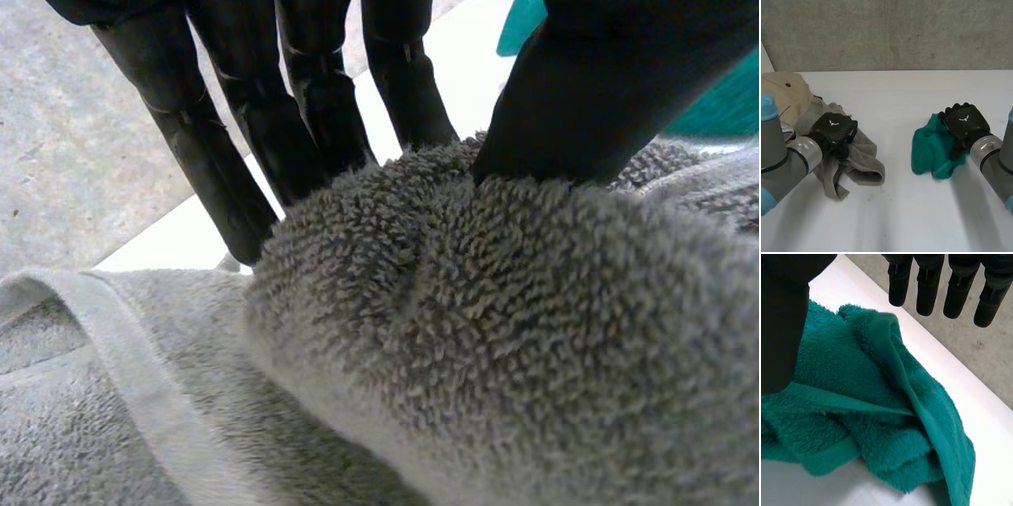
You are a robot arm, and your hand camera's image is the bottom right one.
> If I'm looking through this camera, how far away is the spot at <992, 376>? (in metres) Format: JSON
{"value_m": 0.608}
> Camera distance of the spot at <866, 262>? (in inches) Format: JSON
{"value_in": 28.1}
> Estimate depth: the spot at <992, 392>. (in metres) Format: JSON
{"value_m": 0.593}
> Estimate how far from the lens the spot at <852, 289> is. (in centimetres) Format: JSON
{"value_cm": 56.7}
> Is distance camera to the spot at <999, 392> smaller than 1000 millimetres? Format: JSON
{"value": true}
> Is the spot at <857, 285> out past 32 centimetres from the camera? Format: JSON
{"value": true}
